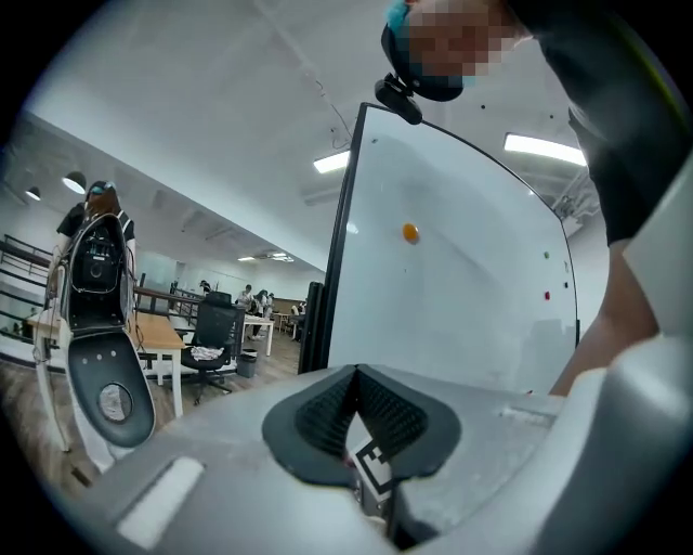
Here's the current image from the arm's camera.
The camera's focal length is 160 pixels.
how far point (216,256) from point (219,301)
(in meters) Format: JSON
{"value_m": 2.536}

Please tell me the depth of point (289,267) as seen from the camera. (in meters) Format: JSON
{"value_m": 3.992}

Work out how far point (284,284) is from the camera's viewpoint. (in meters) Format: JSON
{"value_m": 3.905}

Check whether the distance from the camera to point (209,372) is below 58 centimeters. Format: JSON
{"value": false}

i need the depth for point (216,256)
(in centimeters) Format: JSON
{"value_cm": 340.8}

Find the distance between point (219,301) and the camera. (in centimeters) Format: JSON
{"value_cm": 172.3}

